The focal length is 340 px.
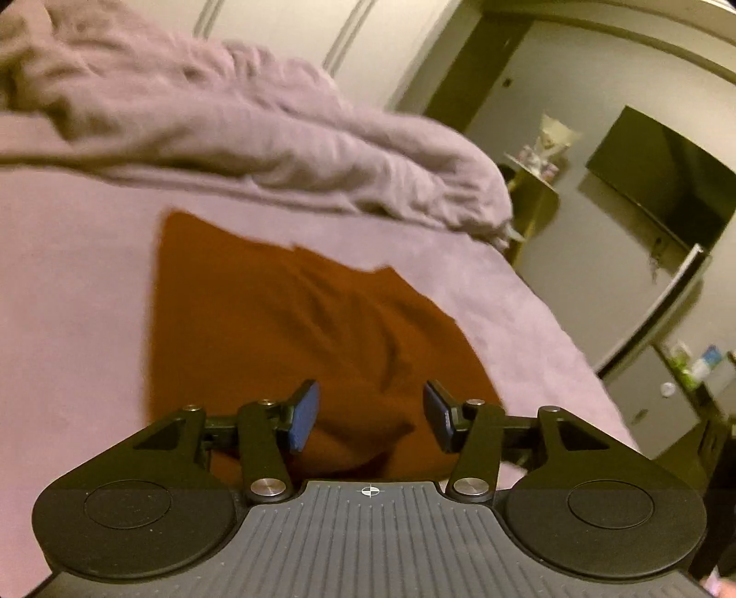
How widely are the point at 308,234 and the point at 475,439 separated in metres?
0.393

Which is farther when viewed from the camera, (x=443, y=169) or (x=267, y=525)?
(x=443, y=169)

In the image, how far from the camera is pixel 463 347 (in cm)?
33.9

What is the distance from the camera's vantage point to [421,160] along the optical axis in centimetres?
66.5

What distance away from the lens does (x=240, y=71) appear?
0.649m

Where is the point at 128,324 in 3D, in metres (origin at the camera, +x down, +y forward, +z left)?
(0.016, 0.217, 0.183)

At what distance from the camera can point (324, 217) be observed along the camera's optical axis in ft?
1.620

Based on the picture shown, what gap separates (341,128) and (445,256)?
30.1 centimetres

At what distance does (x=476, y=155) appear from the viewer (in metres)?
0.714

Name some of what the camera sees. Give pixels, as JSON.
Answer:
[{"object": "sweater", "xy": [285, 331]}]

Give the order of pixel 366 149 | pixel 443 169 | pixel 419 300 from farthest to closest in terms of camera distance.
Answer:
1. pixel 443 169
2. pixel 366 149
3. pixel 419 300

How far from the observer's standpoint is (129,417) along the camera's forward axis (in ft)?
0.550

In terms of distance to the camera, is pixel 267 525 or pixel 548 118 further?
pixel 548 118

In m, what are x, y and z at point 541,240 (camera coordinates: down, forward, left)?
(-0.415, 2.044, -1.139)

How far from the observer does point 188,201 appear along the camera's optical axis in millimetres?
367

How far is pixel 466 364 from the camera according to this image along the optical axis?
0.324 meters

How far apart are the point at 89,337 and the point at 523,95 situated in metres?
3.064

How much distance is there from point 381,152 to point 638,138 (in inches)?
72.15
